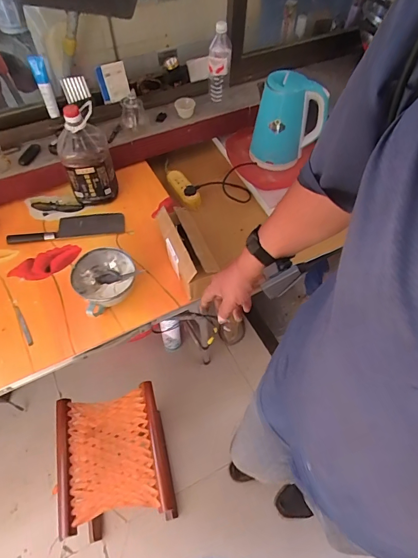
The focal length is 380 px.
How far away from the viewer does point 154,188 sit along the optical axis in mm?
1120

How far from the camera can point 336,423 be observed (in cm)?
32.7

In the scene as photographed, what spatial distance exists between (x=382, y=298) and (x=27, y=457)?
131.6cm

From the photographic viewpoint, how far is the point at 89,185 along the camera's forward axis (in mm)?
996

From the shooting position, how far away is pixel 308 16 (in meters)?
1.176

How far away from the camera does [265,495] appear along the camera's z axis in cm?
113.0

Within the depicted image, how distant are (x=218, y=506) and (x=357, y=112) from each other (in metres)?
1.146

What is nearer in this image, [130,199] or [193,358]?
[130,199]

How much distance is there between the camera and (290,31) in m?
1.188

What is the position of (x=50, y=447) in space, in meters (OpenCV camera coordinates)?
(-0.513, 0.543, 1.235)

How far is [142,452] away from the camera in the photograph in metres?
0.942

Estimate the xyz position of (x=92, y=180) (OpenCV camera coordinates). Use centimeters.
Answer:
(-30.1, -25.3, 98.6)

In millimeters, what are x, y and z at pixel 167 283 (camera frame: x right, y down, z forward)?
(-109, 13, 995)

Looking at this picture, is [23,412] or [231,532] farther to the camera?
[23,412]

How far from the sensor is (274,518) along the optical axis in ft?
3.628

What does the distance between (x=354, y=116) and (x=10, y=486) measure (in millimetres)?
1346

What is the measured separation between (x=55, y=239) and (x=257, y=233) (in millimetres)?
651

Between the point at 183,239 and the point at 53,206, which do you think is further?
the point at 53,206

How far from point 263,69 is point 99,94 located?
0.484 meters

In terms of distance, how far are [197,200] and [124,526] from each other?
94.8cm

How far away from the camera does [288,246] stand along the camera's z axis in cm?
53.5

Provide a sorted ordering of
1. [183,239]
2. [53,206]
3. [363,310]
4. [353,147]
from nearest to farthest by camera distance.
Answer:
1. [363,310]
2. [353,147]
3. [183,239]
4. [53,206]

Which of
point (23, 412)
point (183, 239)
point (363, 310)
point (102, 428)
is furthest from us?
point (23, 412)
